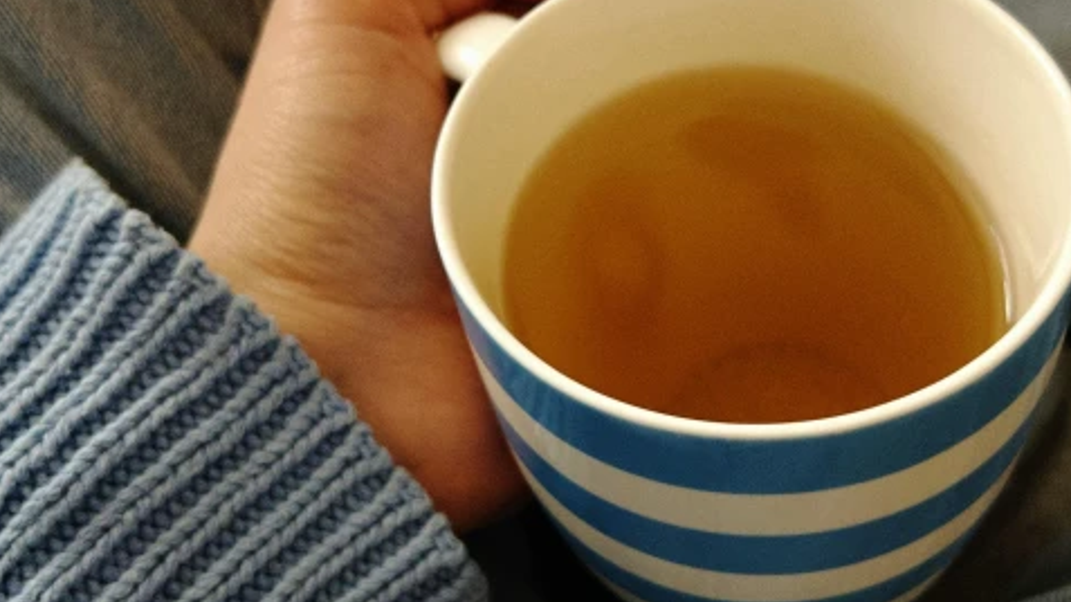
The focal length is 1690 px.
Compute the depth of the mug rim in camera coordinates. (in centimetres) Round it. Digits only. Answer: 20
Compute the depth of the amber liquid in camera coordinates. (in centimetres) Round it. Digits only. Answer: 29
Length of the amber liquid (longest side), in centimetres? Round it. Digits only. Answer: 8
